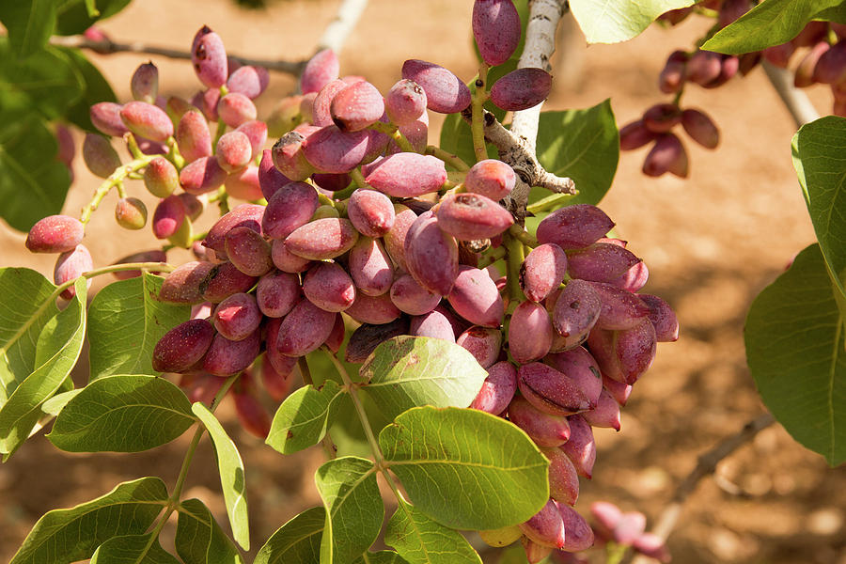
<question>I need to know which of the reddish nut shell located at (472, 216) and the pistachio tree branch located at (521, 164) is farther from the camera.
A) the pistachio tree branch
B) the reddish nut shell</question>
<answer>A</answer>
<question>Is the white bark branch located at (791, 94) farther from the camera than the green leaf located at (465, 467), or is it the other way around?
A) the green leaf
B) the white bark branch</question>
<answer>B</answer>
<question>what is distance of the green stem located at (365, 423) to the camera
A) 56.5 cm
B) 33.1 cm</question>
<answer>B</answer>
